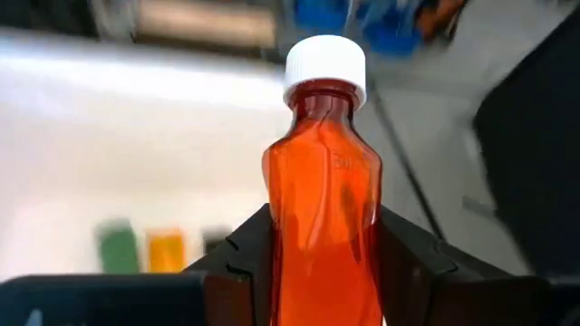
Operator: Checking: how far is the spot at (264, 213) from my camera right now? Tell me briefly.
Robot: I'd estimate 9 centimeters.
Operator: Can you tell how far the orange bottle @ (323, 208) is from the camera? Tell me briefly.
Robot: 8 centimeters.
Operator: Tell me if the white cap is nearer to the camera than 20 centimeters.
Robot: Yes.
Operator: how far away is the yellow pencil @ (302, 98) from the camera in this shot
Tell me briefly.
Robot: The camera can't see the yellow pencil from here.
